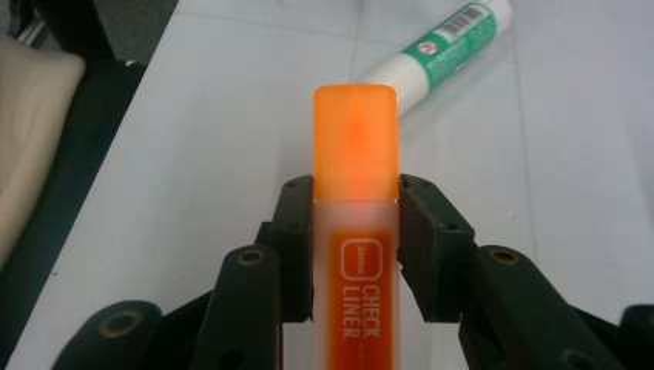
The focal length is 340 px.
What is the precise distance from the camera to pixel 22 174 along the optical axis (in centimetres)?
20.3

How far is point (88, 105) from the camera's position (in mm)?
244

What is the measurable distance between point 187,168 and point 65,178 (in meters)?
0.116

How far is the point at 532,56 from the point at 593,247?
0.111m

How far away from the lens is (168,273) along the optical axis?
0.449 ft

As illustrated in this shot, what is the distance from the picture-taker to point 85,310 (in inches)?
5.15

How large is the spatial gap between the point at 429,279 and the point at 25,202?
0.236 m

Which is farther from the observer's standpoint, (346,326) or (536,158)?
(536,158)

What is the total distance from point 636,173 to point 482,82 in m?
0.087

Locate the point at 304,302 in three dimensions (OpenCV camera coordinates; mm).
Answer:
(-5, 27, 75)

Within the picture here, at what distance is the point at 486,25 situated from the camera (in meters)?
0.169

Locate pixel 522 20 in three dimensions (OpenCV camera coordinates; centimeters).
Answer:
(11.9, -10.0, 20.3)

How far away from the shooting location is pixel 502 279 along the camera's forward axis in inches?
2.47

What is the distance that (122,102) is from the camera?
0.819ft

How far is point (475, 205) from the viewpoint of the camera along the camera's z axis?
0.154 metres

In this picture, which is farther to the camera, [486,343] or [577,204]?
[577,204]

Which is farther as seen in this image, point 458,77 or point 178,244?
point 458,77
